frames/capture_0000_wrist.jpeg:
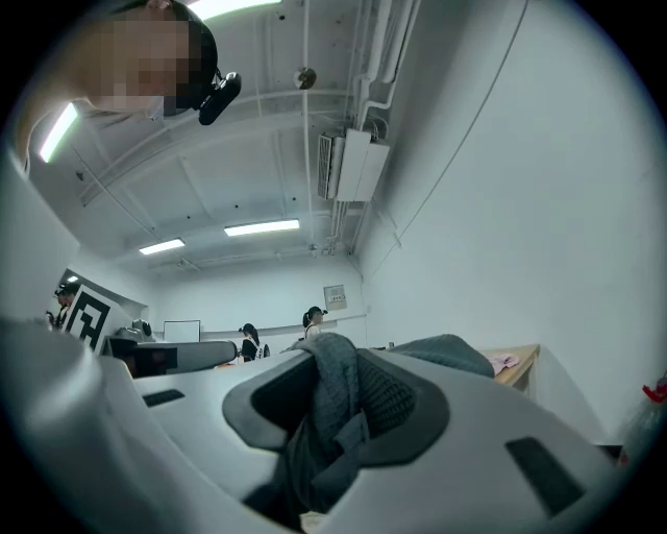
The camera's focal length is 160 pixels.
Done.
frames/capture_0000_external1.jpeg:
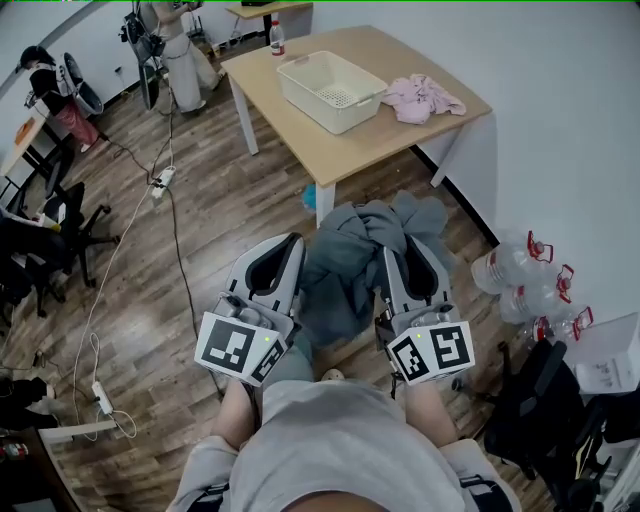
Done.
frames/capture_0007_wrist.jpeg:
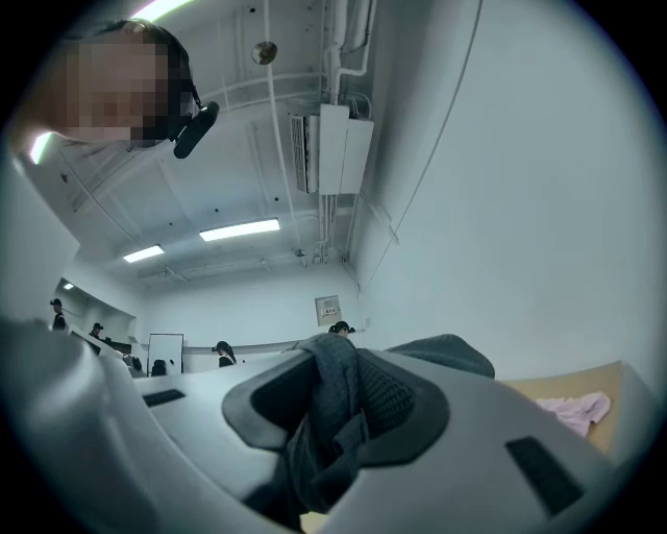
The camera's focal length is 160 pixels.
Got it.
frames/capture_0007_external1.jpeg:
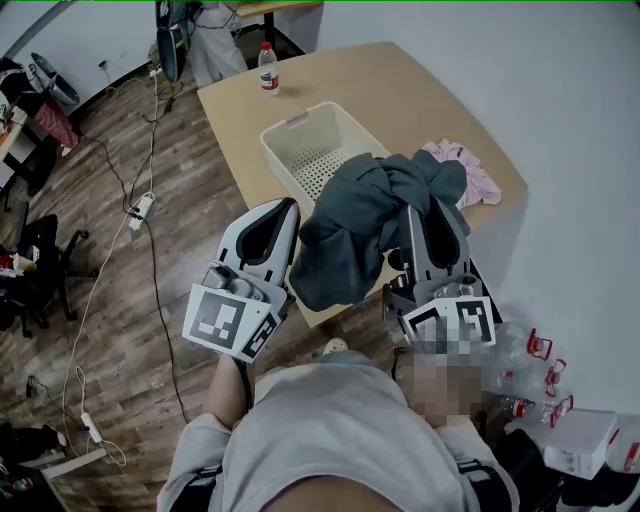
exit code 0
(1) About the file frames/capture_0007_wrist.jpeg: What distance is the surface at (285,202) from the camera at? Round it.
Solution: 8 feet.
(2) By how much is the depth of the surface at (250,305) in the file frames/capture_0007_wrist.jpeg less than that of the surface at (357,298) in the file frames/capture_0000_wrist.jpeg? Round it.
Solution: 2 feet.
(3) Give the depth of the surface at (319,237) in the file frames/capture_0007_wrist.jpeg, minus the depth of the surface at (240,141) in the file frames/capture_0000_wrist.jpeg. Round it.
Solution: 5 feet.
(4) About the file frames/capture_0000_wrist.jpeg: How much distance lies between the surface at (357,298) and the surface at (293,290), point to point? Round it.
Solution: 5 feet.
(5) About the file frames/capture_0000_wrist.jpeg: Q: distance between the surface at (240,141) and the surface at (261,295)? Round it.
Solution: 10 feet.
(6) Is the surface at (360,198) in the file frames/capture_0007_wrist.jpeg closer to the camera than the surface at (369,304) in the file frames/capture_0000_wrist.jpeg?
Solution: Yes.
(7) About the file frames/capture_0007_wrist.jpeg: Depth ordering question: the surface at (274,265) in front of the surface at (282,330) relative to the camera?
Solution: No.
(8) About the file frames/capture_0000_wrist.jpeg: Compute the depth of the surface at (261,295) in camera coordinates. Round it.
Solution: 11 feet.
